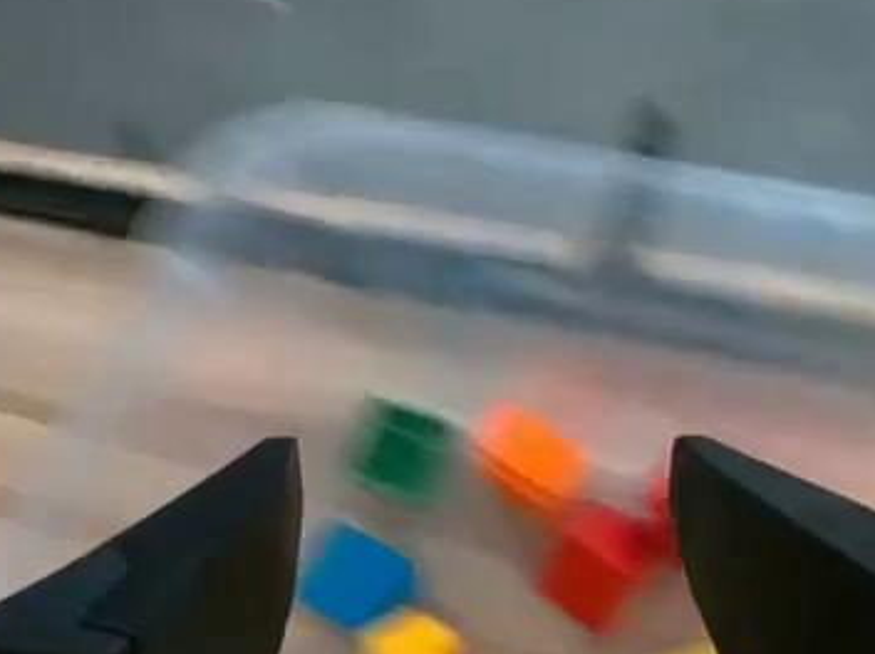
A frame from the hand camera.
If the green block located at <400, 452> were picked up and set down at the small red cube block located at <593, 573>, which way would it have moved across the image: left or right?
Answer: Right.
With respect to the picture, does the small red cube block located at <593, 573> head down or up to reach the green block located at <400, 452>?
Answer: Up.
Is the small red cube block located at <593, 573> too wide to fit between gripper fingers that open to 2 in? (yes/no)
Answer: No.
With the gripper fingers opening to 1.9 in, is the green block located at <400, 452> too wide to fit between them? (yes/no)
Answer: No.
